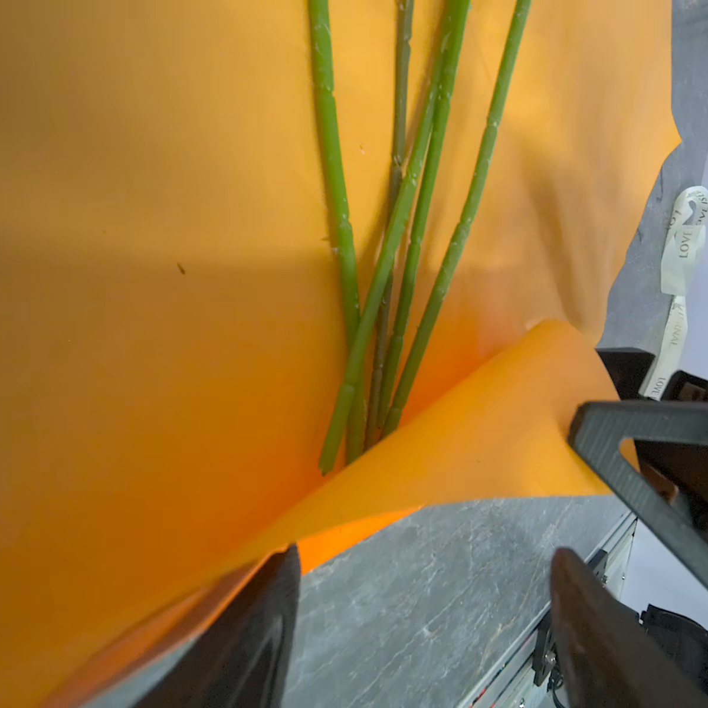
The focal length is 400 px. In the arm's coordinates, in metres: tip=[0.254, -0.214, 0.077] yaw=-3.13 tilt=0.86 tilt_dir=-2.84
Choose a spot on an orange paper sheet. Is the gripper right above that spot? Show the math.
Orange paper sheet: pixel (91, 303)
Going straight down, the gripper lands at: (272, 477)
Error right in the picture ≈ -0.039 m
Error up in the picture ≈ 0.059 m
Picture right, in the arm's axes = (cos(yaw), sin(yaw)) = (cos(-3.13), sin(-3.13)) = (-1.000, -0.012)
Picture up, in the arm's axes = (-sin(yaw), cos(yaw)) = (0.012, -1.000)
Move = error right · picture right + error up · picture up = -0.039 · (-1.000, -0.012) + 0.059 · (0.012, -1.000) = (0.040, -0.059) m
Target = tip + move = (0.254, -0.214) + (0.040, -0.059) = (0.294, -0.273) m
Length of the move = √(0.040² + (-0.059)²) = 0.071 m
Lined up (within 0.02 m)? 0.071 ≥ 0.02, so no
